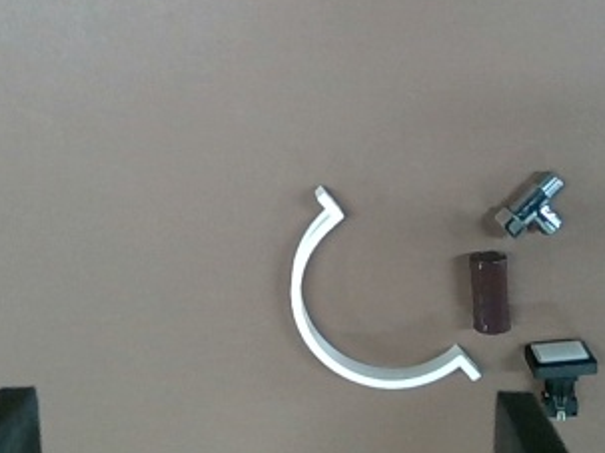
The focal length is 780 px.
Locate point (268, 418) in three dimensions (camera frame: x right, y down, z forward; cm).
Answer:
(-2.8, 15.9, 67.1)

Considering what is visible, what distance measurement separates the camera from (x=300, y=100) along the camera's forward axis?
1.987 ft

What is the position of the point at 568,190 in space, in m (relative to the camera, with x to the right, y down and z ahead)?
(0.214, -0.030, 0.620)

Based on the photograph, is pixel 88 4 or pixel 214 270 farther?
pixel 214 270

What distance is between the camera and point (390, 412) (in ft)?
2.193

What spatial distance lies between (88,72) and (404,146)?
0.840ft

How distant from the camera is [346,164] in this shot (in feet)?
2.026

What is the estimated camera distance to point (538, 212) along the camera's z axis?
60.7 cm

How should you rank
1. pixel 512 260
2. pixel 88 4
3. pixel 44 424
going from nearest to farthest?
pixel 88 4 → pixel 512 260 → pixel 44 424

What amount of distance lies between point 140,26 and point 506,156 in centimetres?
30.7

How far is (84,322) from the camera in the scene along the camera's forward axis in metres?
0.653

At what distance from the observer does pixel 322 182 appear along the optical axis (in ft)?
2.039

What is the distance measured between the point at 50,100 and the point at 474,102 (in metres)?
0.335

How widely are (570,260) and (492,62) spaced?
0.175 m

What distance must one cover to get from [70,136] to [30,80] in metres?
0.054

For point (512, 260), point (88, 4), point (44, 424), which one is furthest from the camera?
point (44, 424)

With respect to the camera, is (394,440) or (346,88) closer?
(346,88)

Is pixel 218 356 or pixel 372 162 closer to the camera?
pixel 372 162

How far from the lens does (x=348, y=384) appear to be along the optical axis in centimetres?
66.3

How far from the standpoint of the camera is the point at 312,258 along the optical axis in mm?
637

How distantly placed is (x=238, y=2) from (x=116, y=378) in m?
0.326

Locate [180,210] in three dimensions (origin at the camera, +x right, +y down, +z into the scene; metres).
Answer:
(-0.098, -0.014, 0.629)

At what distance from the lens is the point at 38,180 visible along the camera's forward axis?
2.048 ft
